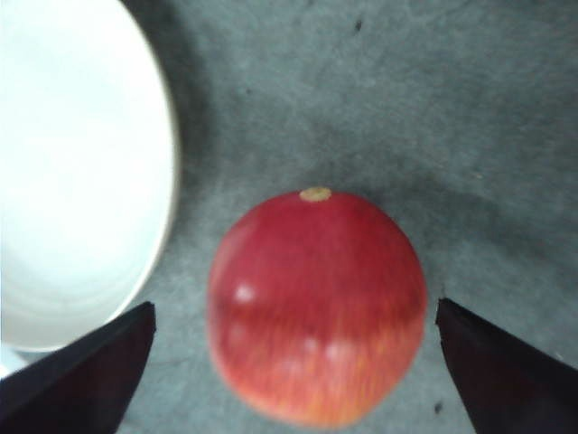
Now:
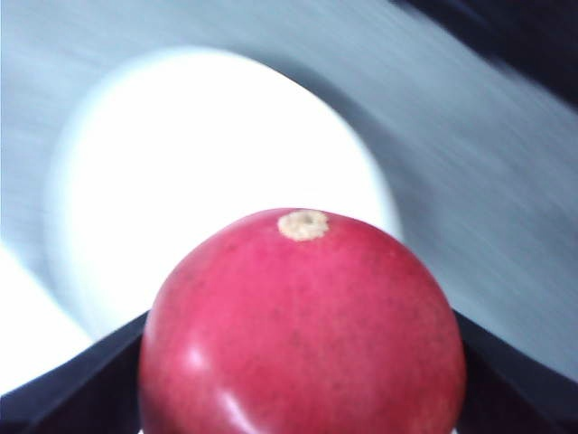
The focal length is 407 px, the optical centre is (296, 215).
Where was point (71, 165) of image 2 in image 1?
out of view
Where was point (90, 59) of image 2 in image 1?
out of view
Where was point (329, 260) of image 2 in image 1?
moved
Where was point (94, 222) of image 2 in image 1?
out of view
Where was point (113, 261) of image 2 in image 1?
out of view
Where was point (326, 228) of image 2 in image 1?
moved
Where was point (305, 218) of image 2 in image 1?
moved
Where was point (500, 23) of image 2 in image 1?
out of view
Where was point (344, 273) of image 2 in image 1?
moved
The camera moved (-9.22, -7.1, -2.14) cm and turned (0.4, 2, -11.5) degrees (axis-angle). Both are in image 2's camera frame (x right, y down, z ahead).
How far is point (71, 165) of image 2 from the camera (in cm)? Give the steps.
Match in image 1: out of view, so can't triangulate
Estimated depth ≈ 25.5 cm
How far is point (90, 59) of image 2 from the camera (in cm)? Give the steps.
Match in image 1: out of view, so can't triangulate
Estimated depth ≈ 26.1 cm
